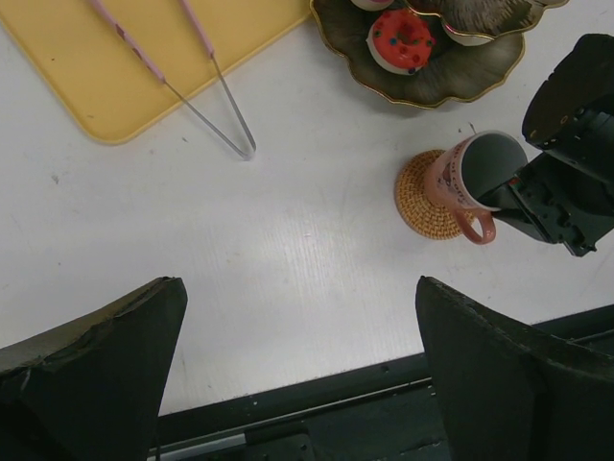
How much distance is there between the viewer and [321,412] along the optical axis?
17.21 inches

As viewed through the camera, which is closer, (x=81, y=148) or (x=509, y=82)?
(x=81, y=148)

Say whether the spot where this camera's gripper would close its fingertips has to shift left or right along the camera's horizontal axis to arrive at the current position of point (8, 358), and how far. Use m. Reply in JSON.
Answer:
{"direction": "left", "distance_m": 0.052}

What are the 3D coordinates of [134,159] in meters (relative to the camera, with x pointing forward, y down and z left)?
(0.423, -0.072, 0.176)

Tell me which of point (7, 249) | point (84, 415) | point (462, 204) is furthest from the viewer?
point (7, 249)

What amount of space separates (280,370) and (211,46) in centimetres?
34.2

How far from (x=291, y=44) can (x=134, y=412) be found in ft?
1.395

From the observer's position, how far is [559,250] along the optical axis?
1.584ft

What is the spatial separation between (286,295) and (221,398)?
0.124m

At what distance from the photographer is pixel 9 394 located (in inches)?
2.40

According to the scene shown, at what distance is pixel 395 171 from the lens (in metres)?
0.460

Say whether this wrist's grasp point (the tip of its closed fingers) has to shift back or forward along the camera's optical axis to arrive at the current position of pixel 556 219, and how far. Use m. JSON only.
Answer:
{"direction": "forward", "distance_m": 0.152}

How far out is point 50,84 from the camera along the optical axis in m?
0.411

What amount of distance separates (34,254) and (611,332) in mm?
643

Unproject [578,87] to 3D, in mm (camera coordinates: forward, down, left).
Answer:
(197, -67, -129)

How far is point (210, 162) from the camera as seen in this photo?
1.421 ft

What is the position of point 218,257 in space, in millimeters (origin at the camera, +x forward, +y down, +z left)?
(429, 28, 92)

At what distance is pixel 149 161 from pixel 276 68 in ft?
0.548

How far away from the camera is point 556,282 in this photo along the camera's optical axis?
1.576 feet

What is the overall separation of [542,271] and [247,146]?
1.187 ft

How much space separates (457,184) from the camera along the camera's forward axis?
35.8cm

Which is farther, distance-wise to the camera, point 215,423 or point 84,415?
point 215,423

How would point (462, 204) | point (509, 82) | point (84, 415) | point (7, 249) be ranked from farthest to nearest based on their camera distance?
point (509, 82) > point (7, 249) > point (462, 204) > point (84, 415)

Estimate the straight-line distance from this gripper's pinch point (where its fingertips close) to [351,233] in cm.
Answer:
30.5

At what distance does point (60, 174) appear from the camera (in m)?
0.413

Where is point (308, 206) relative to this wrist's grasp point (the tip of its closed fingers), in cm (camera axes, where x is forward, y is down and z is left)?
(29.6, -4.6, -0.5)

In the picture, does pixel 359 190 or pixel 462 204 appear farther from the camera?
pixel 359 190
